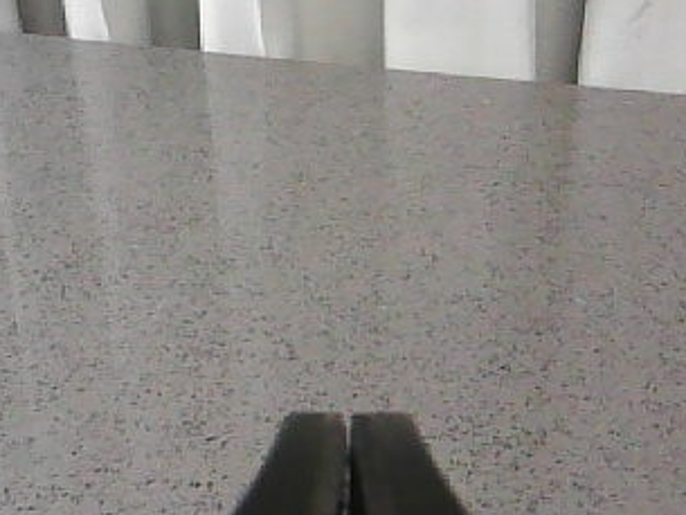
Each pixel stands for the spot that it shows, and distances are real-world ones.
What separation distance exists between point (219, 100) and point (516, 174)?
0.682 feet

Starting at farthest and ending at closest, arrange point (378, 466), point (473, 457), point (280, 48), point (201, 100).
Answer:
point (280, 48) → point (201, 100) → point (473, 457) → point (378, 466)

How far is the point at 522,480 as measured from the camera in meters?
0.429

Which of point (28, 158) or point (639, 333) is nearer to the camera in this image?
point (639, 333)

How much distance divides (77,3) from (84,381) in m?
0.409

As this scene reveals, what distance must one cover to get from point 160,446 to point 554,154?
1.035ft

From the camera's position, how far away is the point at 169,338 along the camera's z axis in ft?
1.669

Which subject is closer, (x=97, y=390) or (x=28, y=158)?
(x=97, y=390)

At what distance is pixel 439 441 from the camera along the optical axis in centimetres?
44.7

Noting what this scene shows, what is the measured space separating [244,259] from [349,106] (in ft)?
0.615

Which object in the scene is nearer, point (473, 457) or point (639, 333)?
point (473, 457)

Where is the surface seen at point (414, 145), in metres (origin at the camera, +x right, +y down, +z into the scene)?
(0.044, -0.068, 0.666)

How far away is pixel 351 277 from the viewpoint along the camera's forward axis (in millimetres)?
547

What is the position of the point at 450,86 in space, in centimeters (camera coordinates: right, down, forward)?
(7.2, -11.4, 73.5)

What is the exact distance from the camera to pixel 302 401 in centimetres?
47.0

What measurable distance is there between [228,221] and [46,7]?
33.7 cm

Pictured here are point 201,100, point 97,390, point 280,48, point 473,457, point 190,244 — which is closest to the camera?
point 473,457

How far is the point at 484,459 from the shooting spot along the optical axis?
0.438m

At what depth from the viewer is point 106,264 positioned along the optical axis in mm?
560

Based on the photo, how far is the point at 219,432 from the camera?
454mm

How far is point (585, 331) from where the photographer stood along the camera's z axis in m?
0.507

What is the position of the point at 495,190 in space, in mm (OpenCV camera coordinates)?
(86, -38, 618)

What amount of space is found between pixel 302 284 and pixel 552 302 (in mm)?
121
